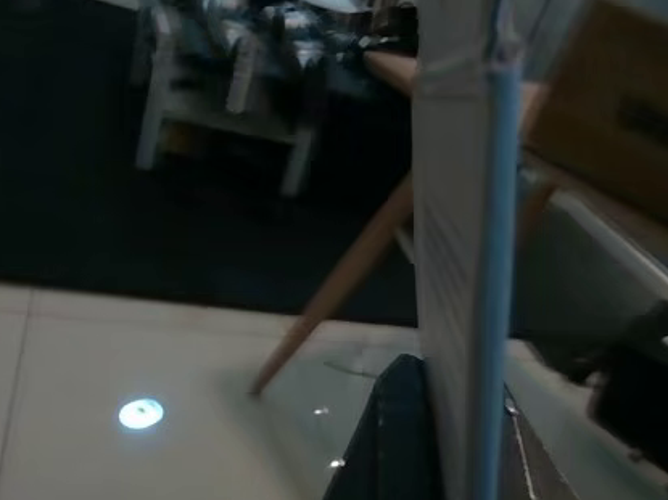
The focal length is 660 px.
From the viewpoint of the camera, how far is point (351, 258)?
3.646 feet

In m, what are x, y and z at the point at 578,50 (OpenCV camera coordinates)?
(0.285, -0.232, 0.760)

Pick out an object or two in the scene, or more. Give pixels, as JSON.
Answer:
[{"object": "carton", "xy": [462, 224]}]

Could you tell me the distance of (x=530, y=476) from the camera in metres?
0.07

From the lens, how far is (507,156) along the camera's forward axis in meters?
0.06

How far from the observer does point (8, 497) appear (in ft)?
2.92

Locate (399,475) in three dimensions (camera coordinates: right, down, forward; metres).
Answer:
(0.008, 0.026, 0.073)

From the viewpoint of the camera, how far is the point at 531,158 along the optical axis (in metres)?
0.81

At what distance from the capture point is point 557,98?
2.559 ft

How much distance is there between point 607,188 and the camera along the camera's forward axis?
757 millimetres

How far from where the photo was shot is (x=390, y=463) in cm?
7.4
